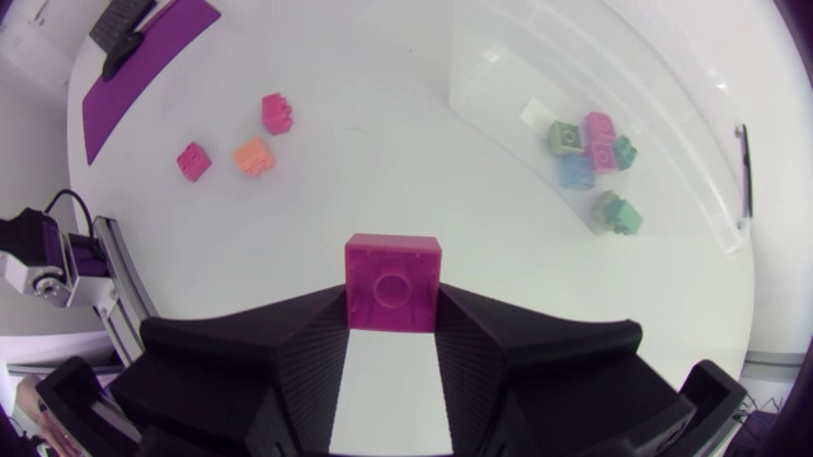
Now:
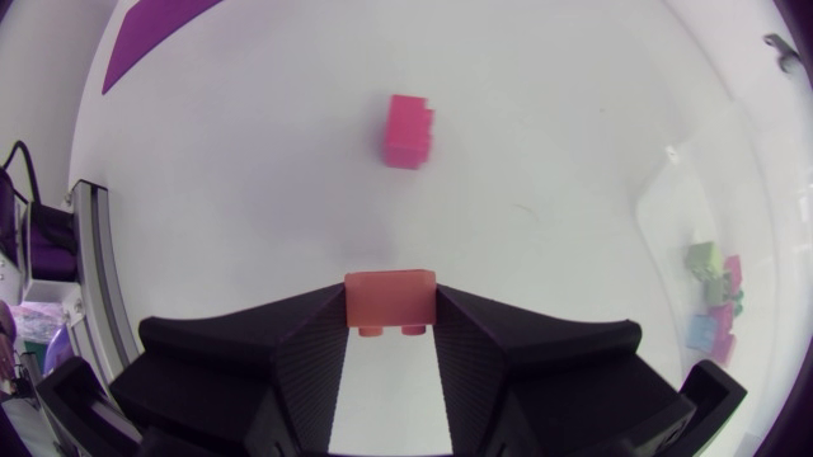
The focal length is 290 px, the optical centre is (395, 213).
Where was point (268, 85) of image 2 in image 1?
[203, 118]
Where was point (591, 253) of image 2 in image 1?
[413, 139]
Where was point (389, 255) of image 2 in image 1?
[284, 179]
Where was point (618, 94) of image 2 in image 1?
[427, 34]
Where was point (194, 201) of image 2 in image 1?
[178, 196]
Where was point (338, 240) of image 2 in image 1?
[257, 181]
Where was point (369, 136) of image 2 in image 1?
[261, 124]
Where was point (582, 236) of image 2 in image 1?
[402, 131]
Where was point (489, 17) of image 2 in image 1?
[324, 25]
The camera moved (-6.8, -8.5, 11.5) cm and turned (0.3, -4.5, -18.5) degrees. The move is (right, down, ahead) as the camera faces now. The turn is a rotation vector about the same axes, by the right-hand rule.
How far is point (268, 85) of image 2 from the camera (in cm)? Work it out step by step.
Same point in image 1: (203, 118)
Lens distortion: too large to triangulate
Depth: about 18.5 cm
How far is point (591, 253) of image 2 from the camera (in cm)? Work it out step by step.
Same point in image 1: (413, 139)
Lens distortion: too large to triangulate
Depth: about 15.8 cm
